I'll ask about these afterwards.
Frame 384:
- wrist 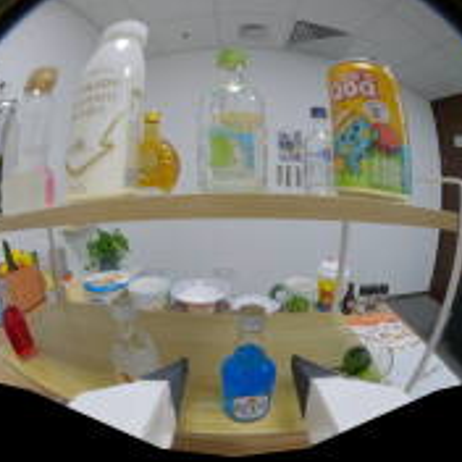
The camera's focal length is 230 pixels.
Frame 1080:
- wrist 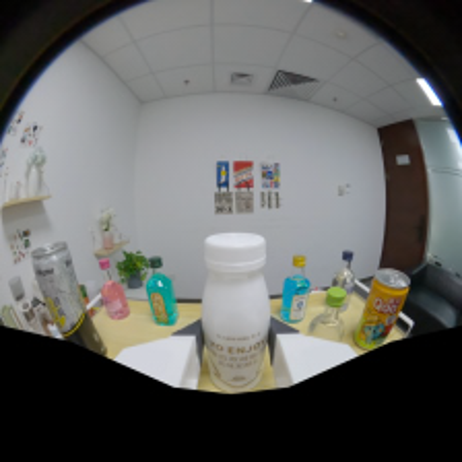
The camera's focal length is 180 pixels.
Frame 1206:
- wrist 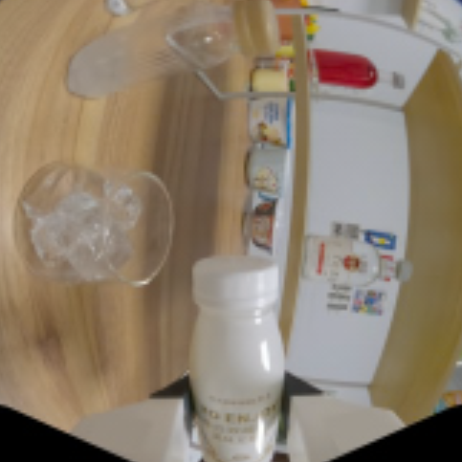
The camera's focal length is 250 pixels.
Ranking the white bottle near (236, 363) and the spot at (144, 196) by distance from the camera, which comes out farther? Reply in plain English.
That would be the spot at (144, 196).

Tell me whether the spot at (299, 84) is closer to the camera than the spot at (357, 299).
Yes

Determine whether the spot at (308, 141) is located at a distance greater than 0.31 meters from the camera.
No

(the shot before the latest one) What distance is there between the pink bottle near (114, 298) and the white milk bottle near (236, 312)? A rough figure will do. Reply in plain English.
Straight line: 0.22 meters.

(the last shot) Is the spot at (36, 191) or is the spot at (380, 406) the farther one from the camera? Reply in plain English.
The more distant is the spot at (380, 406).

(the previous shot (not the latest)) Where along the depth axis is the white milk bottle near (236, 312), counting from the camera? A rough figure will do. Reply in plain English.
It's about 0.10 meters away.

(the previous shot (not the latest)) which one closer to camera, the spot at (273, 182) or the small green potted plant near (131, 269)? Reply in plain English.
The small green potted plant near (131, 269) is nearer the lens.

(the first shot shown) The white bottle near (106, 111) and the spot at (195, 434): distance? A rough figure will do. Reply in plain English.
Roughly 0.23 meters in a straight line.

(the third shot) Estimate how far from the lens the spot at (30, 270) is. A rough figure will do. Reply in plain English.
It's 0.12 meters away.

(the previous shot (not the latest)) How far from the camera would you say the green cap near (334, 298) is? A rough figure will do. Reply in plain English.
0.12 meters, roughly.

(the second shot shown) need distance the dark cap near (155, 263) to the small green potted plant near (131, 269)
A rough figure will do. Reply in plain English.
It's about 1.23 meters.

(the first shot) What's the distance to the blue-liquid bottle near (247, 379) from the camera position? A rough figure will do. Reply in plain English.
Around 0.13 meters.

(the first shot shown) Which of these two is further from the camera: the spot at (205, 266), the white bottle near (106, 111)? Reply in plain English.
The spot at (205, 266) is further away.

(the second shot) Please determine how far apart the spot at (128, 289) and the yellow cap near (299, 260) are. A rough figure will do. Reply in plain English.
Close to 1.38 meters.

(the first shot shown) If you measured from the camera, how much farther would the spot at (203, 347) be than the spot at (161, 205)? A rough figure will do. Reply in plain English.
Roughly 0.14 meters farther from the camera.

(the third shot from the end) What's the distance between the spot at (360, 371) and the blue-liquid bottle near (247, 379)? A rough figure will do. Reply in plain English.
approx 0.09 meters

